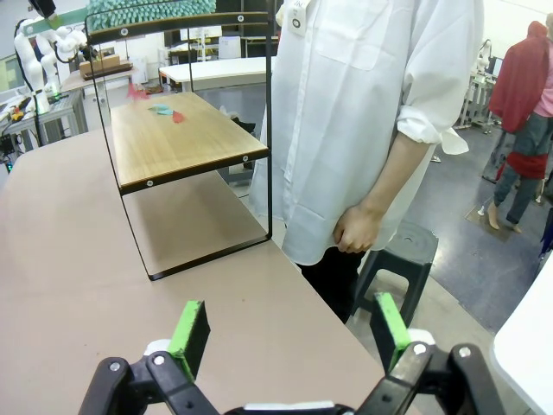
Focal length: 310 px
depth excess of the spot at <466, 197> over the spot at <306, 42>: 176.6 cm.
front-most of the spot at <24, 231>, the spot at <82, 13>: The spot at <82, 13>.
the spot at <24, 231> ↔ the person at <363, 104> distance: 72.8 cm.
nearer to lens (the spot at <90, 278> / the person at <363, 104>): The spot at <90, 278>.
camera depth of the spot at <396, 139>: 51.8 cm.
